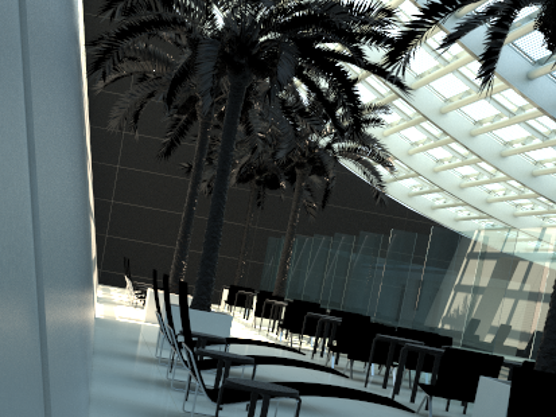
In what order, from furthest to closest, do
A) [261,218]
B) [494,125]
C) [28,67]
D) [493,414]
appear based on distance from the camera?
1. [261,218]
2. [494,125]
3. [493,414]
4. [28,67]

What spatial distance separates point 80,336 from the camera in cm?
782

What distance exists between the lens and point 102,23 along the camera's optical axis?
139ft

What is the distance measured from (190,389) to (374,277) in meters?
14.4

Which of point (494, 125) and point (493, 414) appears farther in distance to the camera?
point (494, 125)

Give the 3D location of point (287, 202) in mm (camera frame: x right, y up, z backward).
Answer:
(319, 165, -43061)

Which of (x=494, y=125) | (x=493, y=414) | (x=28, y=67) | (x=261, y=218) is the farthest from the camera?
(x=261, y=218)

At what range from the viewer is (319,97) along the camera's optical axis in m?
19.2

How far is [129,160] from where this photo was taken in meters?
42.3

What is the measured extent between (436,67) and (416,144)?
25.7 ft

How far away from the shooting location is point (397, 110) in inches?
1337

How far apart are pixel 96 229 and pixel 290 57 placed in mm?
26316

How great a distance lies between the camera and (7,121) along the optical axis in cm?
266

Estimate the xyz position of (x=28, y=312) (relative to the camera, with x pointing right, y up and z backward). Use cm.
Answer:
(-64, -26, -297)

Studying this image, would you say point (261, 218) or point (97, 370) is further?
point (261, 218)

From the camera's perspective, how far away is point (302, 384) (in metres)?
10.2

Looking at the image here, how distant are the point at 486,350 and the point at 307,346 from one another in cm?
772

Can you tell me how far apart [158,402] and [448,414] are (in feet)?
17.6

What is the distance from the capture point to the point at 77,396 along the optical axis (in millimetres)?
6291

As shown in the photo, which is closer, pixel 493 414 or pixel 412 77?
pixel 493 414

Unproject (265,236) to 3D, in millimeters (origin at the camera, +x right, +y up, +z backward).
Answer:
(-444, -1022, -42924)

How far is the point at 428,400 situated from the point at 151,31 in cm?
771

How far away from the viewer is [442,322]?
20.7 m
